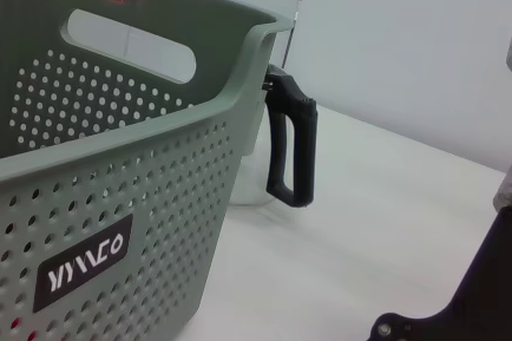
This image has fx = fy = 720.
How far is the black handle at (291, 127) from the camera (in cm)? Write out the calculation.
Real size ~ 11.0 cm
Opposite edges: (290, 75), (293, 206)
Apparent size = sqrt((293 - 290)**2 + (206 - 75)**2) = 131 px
Depth = focal length * real size / apparent size = 720 * 11.0 / 131 = 60.5 cm
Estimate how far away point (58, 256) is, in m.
0.271
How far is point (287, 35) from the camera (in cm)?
104.8
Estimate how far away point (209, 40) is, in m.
0.454
